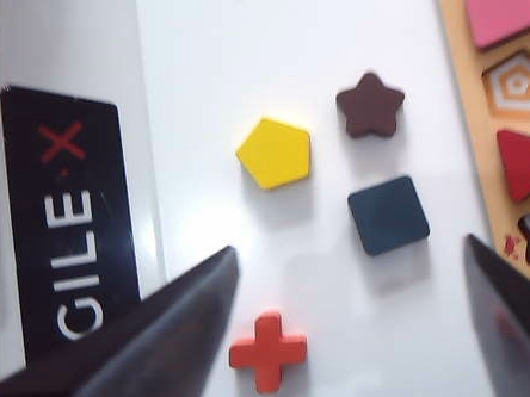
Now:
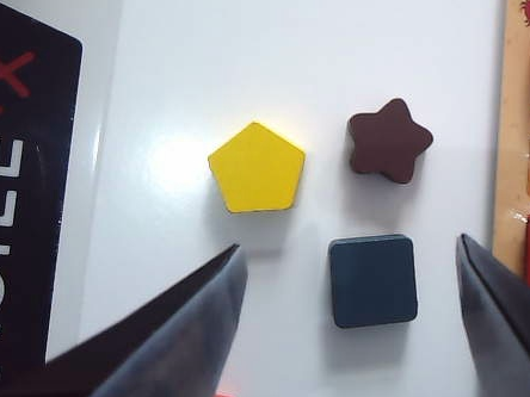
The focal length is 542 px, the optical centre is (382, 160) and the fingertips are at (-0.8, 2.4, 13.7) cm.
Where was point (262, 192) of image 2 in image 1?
[283, 169]
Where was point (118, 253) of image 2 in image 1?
[185, 244]
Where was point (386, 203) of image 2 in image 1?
[383, 153]
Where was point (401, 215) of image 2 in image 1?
[398, 159]
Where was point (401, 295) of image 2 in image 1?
[412, 219]
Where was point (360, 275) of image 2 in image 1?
[377, 214]
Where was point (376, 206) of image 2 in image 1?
[377, 158]
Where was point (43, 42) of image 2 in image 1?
[86, 113]
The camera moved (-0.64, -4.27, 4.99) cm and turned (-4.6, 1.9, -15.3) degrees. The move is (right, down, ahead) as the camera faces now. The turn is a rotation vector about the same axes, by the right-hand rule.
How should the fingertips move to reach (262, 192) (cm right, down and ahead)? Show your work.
Same point in image 1: (283, 169)
Lens distortion: small
Without the rotation = (283, 169) rotated by (4.6, -1.9, 15.3) degrees = (271, 97)
Parallax in y = 97 - 192 = -95 px
Pixels from centre = 97 - 160 = -63 px
Depth = (focal length * move down - pixels from centre * move ahead) / parallax = (542 * (-4.27) - (-63) * 4.99) / (-95) = (-2314.34 - (-314.37)) / (-95) = -1999.97 / (-95) = 21.1 cm
Right of the camera = (x - centre x) * depth / focal length = (262 - 382) * 21.1 / 542 = -4.7 cm
Down from the camera = (y - centre y) * depth / focal length = (192 - 160) * 21.1 / 542 = 1.2 cm
Offset = (right, down, depth) - fingertips = (-4.7, 1.2, 21.1) - (-0.8, 2.4, 13.7) = (-3.9, -1.2, 7.4) cm
Between the fingers? no
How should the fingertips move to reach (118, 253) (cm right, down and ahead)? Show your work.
Same point in image 1: (185, 244)
Lens distortion: small
Without the rotation = (185, 244) rotated by (4.6, -1.9, 15.3) degrees = (156, 144)
Parallax in y = 144 - 253 = -109 px
Pixels from centre = 144 - 160 = -16 px
Depth = (focal length * move down - pixels from centre * move ahead) / parallax = (542 * (-4.27) - (-16) * 4.99) / (-109) = (-2314.34 - (-79.84)) / (-109) = -2234.5 / (-109) = 20.5 cm
Right of the camera = (x - centre x) * depth / focal length = (118 - 382) * 20.5 / 542 = -10.0 cm
Down from the camera = (y - centre y) * depth / focal length = (253 - 160) * 20.5 / 542 = 3.5 cm
Offset = (right, down, depth) - fingertips = (-10.0, 3.5, 20.5) - (-0.8, 2.4, 13.7) = (-9.2, 1.1, 6.8) cm
Between the fingers? no
